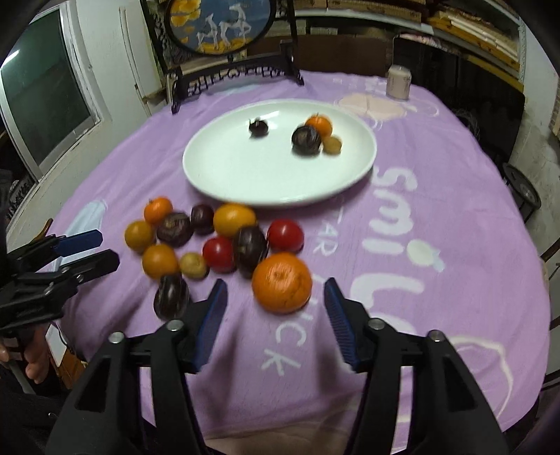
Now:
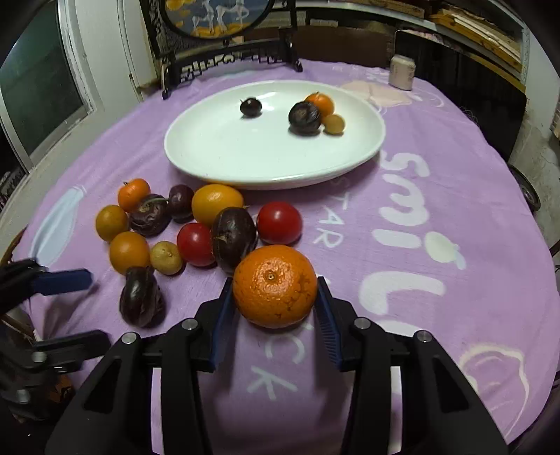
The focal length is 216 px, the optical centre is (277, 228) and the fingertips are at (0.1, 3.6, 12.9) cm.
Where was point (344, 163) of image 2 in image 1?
[340, 184]
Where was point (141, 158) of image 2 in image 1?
[159, 176]
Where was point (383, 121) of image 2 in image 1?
[375, 141]
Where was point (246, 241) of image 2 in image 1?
[260, 251]
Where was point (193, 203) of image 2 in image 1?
[214, 221]
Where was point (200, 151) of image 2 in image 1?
[215, 172]
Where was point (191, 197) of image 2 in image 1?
[212, 216]
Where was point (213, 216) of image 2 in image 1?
[232, 232]
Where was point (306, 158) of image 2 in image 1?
[308, 178]
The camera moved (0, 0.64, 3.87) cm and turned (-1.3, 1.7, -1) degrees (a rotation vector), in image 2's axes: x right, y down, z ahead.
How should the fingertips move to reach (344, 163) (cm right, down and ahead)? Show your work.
Same point in image 1: (340, 184)
Lens distortion: too large to triangulate
Depth by eye ~ 15.5 cm
Right of the camera ~ 5.1 cm
Down from the camera ~ -5.0 cm
From the fingertips = (right, down, depth) - fingertips = (5.1, -5.0, 15.5) - (0.1, 3.6, 12.9) = (5.0, -8.6, 2.6) cm
Between the fingers? no
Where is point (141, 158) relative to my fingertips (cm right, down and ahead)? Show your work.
Same point in image 1: (159, 176)
Lens distortion: too large to triangulate
Depth by eye ~ 24.2 cm
Right of the camera ~ -18.8 cm
Down from the camera ~ -9.6 cm
From the fingertips = (right, down, depth) - fingertips = (-18.8, -9.6, 24.2) - (0.1, 3.6, 12.9) = (-18.9, -13.2, 11.3) cm
Between the fingers? no
